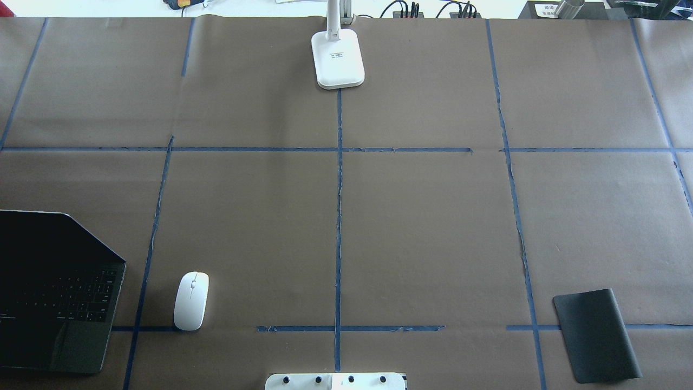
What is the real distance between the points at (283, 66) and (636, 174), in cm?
90.2
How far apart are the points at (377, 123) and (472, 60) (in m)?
0.320
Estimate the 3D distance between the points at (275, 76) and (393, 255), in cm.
55.1
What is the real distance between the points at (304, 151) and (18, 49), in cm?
81.7
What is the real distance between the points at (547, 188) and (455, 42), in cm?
46.0
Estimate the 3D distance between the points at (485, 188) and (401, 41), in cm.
46.2
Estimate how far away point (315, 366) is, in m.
0.736
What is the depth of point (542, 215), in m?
0.850
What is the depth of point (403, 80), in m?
0.975
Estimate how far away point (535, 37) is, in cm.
102.4
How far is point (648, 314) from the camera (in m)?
0.772
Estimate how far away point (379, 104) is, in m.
0.942
